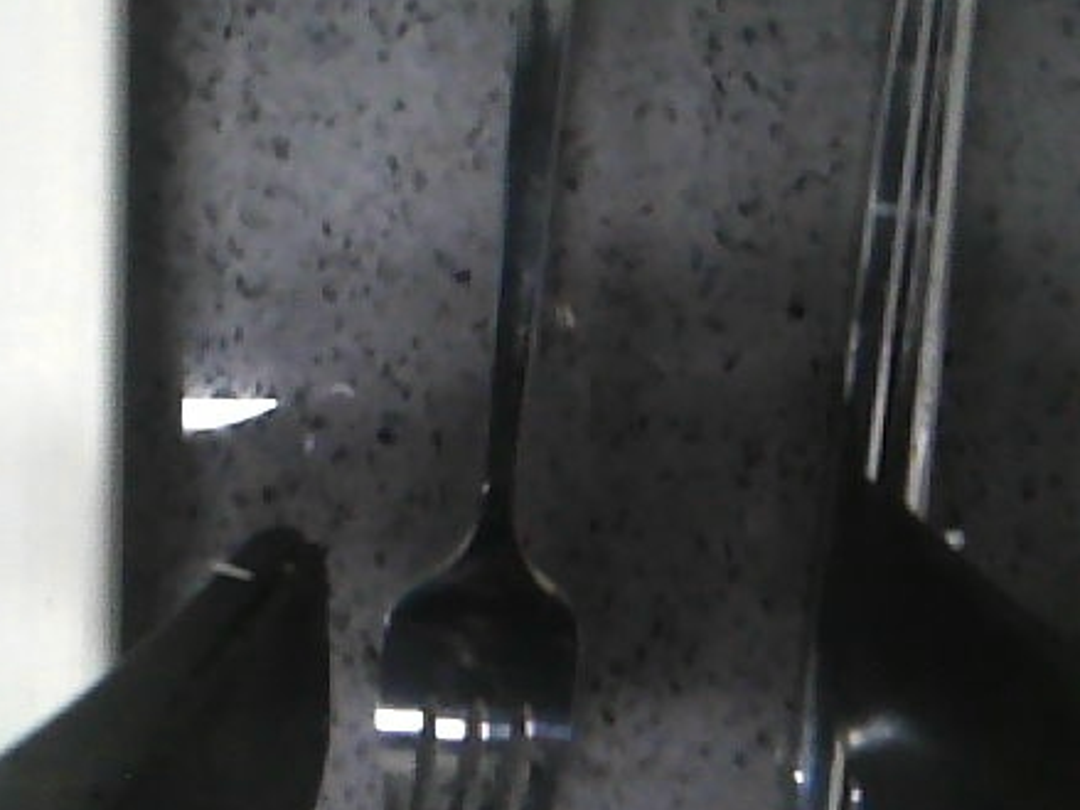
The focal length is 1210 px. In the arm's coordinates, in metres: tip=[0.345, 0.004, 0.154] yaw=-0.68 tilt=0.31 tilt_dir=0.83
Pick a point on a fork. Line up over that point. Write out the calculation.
Fork: pixel (500, 533)
Spot straight below the gripper: (584, 513)
Error right in the picture ≈ -0.012 m
Error up in the picture ≈ -0.002 m
Picture right, in the arm's axes = (cos(yaw), sin(yaw)) = (cos(-0.68), sin(-0.68)) = (0.778, -0.629)
Picture up, in the arm's axes = (-sin(yaw), cos(yaw)) = (0.629, 0.778)
Move = error right · picture right + error up · picture up = -0.012 · (0.778, -0.629) + (-0.002) · (0.629, 0.778) = (-0.011, 0.006) m
Goal = tip + move = (0.345, 0.004) + (-0.011, 0.006) = (0.334, 0.010) m
Length of the move = √((-0.011)² + 0.006²) = 0.013 m
Lined up to begin with (within 0.02 m)? 0.013 < 0.02, so yes
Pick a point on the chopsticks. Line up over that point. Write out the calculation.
Chopsticks: pixel (921, 210)
Spot straight below the gripper: (584, 513)
Error right in the picture ≈ 0.043 m
Error up in the picture ≈ 0.037 m
Picture right, in the arm's axes = (cos(yaw), sin(yaw)) = (cos(-0.68), sin(-0.68)) = (0.778, -0.629)
Picture up, in the arm's axes = (-sin(yaw), cos(yaw)) = (0.629, 0.778)
Move = error right · picture right + error up · picture up = 0.043 · (0.778, -0.629) + 0.037 · (0.629, 0.778) = (0.057, 0.002) m
Goal = tip + move = (0.345, 0.004) + (0.057, 0.002) = (0.402, 0.006) m
Length of the move = √(0.057² + 0.002²) = 0.057 m
Lined up to begin with (within 0.02 m)? 0.057 ≥ 0.02, so no
